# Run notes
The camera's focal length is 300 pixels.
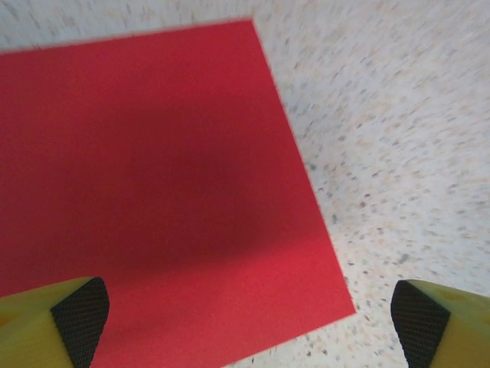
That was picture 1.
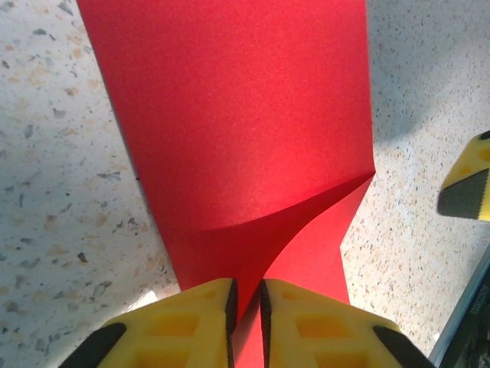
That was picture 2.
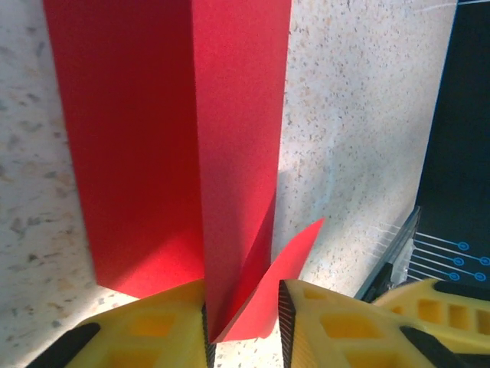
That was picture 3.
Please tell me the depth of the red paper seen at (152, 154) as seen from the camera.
6.9 centimetres
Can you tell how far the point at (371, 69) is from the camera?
23.1 centimetres
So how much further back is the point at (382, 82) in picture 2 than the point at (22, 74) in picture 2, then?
11.0 centimetres
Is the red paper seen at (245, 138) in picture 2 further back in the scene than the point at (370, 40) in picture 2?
no
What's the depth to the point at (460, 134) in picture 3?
54.5 centimetres
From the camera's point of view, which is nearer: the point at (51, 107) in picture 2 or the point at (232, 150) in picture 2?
the point at (51, 107) in picture 2
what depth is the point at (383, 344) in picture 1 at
15.8 centimetres
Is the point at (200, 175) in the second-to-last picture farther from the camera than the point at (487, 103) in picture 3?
no
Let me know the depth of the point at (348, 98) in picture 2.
16.5 centimetres
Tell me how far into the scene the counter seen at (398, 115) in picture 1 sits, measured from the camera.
19.5 centimetres
